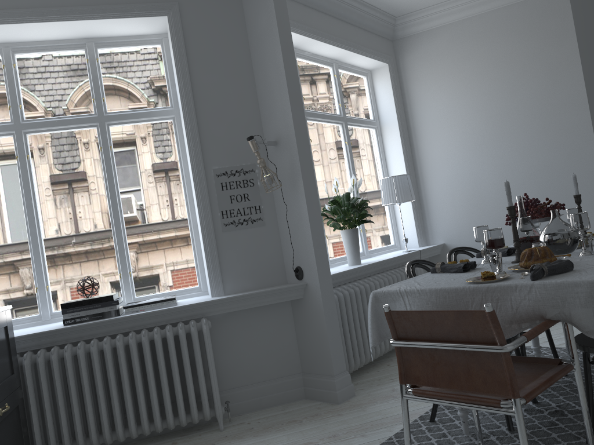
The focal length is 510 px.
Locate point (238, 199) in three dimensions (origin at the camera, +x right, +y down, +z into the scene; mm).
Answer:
(-419, -165, 3698)

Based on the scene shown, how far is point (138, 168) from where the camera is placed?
3889mm

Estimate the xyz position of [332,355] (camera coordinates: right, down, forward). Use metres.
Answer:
(0.24, 0.91, 3.51)

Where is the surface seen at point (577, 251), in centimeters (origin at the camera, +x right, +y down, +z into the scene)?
(151, 16, 276)

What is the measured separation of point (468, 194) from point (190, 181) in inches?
121

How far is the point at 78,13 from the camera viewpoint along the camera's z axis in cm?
352

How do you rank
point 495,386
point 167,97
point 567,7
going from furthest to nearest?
point 567,7 → point 167,97 → point 495,386

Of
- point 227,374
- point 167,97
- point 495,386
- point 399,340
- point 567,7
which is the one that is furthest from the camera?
point 567,7

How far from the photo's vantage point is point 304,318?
3.65 m

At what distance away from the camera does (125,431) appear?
3262mm

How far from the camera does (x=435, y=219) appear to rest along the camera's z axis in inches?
222

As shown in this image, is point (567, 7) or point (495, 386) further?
point (567, 7)

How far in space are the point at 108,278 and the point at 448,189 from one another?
360cm

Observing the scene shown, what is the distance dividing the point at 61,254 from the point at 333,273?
202cm

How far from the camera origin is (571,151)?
16.7 ft

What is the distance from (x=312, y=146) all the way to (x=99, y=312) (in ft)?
7.86

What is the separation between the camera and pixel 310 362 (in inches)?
144

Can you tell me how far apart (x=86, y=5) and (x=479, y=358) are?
3.35 meters

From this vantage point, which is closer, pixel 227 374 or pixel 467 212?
pixel 227 374

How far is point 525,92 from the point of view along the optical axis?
5.23 meters

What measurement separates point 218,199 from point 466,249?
1.79 m

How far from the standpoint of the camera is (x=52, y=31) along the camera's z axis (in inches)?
143

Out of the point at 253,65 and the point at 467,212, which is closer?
the point at 253,65
